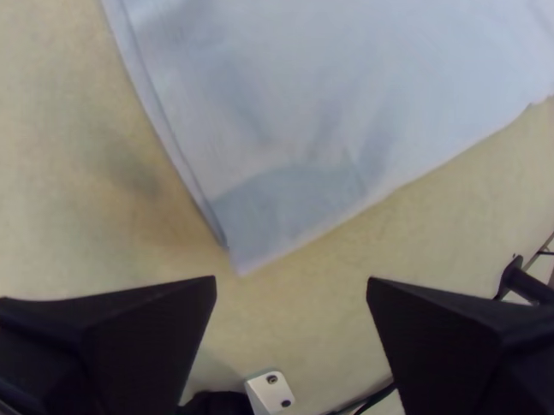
1. Is the camera more than 8.9in away from the spot at <139, 158>?
No.
2. Is the camera more than 14in away from the spot at <253, 277>?
No.
3. Is the camera more than 9in away from the spot at <207, 184>?
No.
4. Is the camera more than 1in away from the spot at <163, 325>?
Yes.
5. Is the camera more than 3in away from the spot at <338, 12>?
Yes.
6. Is the camera more than 2in away from the spot at <90, 86>?
Yes.
7. How far off is the spot at <338, 12> from the spot at <207, 184> (inches)? Digits only.
4.3
